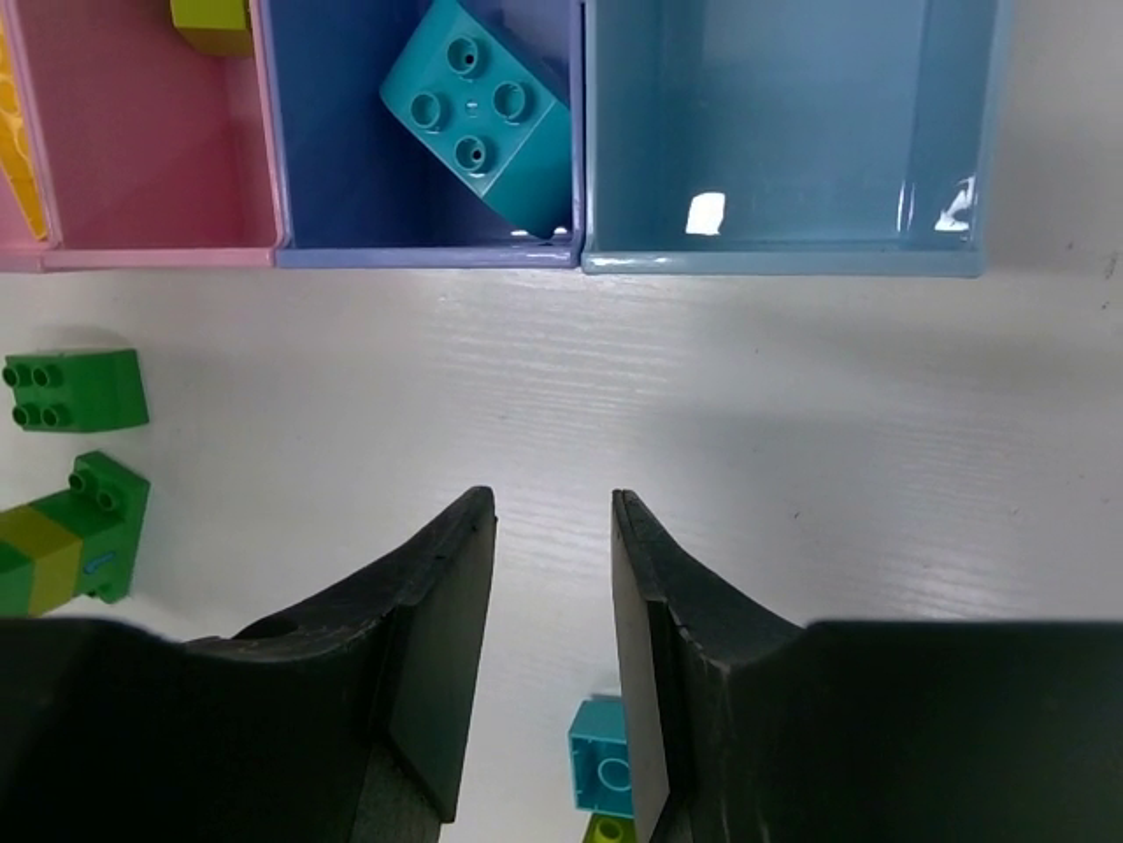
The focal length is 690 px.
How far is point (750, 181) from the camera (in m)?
0.194
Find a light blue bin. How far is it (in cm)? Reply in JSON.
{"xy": [769, 136], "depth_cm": 19.0}
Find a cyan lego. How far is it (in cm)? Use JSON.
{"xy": [458, 88], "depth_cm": 17.3}
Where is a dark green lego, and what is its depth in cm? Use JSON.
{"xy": [67, 390], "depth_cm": 26.7}
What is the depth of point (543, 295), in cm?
22.2
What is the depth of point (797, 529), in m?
0.217
